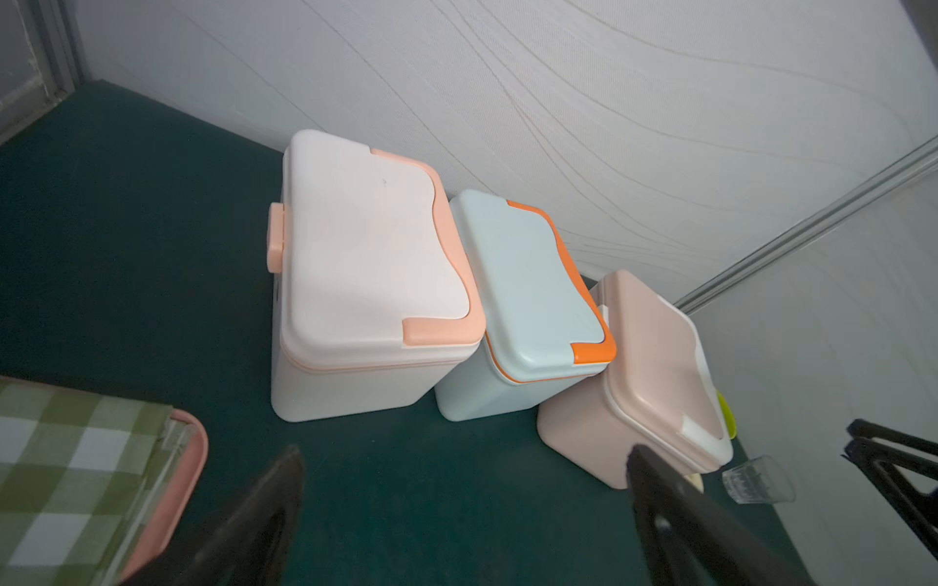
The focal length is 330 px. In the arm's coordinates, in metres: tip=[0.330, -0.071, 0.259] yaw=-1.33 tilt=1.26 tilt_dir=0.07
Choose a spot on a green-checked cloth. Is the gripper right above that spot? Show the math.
Green-checked cloth: at (89, 450)
Going straight down, the gripper lands at: (314, 557)
Gap right in the picture ≈ -0.163 m
Gap up in the picture ≈ 0.046 m
Picture right, in the arm's axes = (cos(yaw), sin(yaw)) = (cos(-1.33), sin(-1.33)) = (0.238, -0.971)
Picture up, in the arm's axes = (-sin(yaw), cos(yaw)) = (0.971, 0.238)
Move = gap right × picture right + gap up × picture up = -0.163 × (0.238, -0.971) + 0.046 × (0.971, 0.238) = (0.006, 0.169) m
Goal = tip + move = (0.330, -0.071) + (0.006, 0.169) = (0.336, 0.098) m
Distance to move = √(0.006² + 0.169²) = 0.169 m
Lined up (within 0.02 m)? 0.169 ≥ 0.02, so no
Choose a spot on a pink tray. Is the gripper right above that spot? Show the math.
Pink tray: at (158, 532)
Going straight down, the gripper lands at: (314, 557)
Gap right in the picture ≈ -0.105 m
Gap up in the picture ≈ 0.008 m
Picture right, in the arm's axes = (cos(yaw), sin(yaw)) = (cos(-1.33), sin(-1.33)) = (0.238, -0.971)
Picture up, in the arm's axes = (-sin(yaw), cos(yaw)) = (0.971, 0.238)
Move = gap right × picture right + gap up × picture up = -0.105 × (0.238, -0.971) + 0.008 × (0.971, 0.238) = (-0.017, 0.104) m
Goal = tip + move = (0.330, -0.071) + (-0.017, 0.104) = (0.313, 0.033) m
Distance to move = √((-0.017)² + 0.104²) = 0.105 m
Lined up (within 0.02 m)? 0.105 ≥ 0.02, so no
